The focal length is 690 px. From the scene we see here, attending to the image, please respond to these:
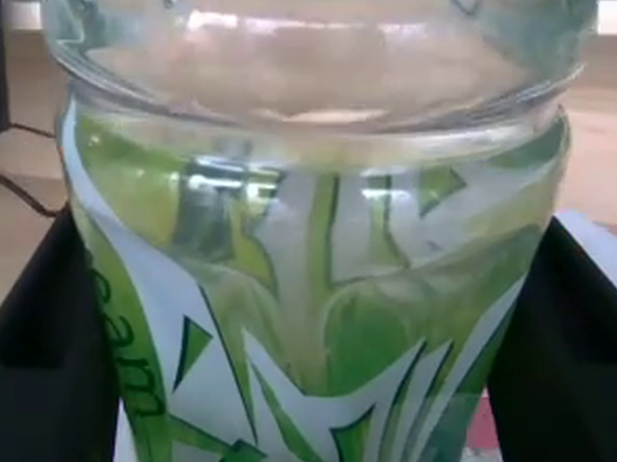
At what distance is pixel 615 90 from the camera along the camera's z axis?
1.597 feet

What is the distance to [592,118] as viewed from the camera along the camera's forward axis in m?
0.497

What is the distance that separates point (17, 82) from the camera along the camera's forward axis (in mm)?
559

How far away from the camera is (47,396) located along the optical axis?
7.5 centimetres

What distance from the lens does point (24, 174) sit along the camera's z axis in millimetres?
605
